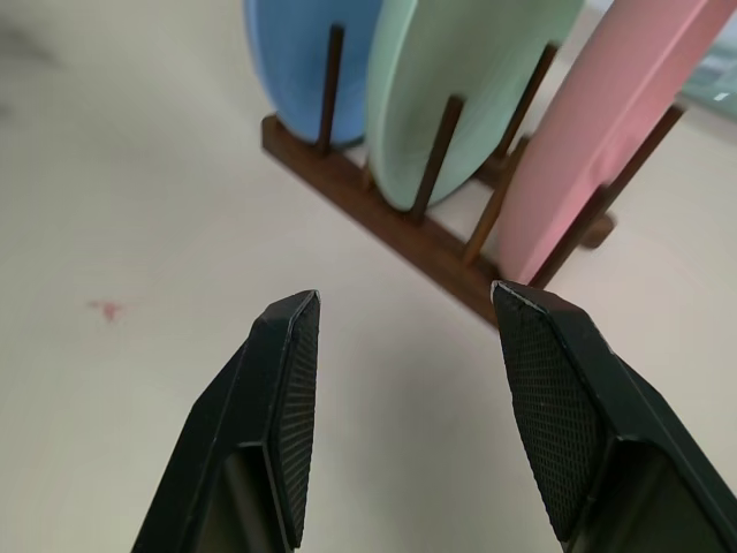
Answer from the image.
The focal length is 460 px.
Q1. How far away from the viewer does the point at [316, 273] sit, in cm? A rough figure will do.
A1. Roughly 25 cm

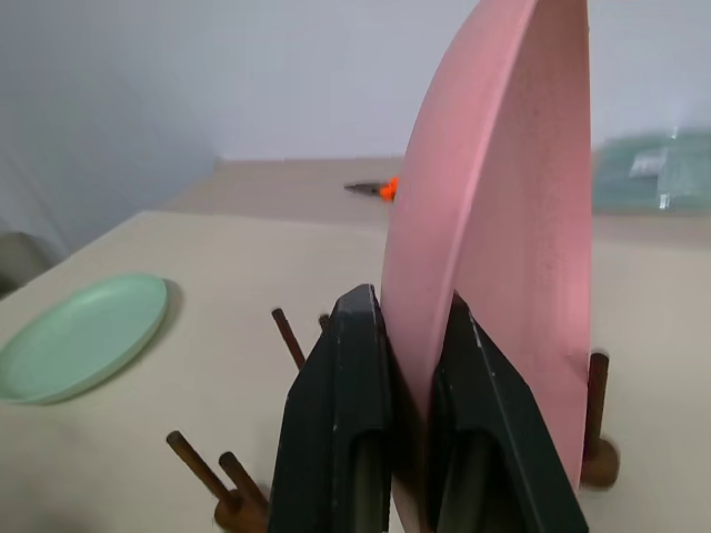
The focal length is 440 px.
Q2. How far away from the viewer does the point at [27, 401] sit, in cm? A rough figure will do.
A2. Roughly 42 cm

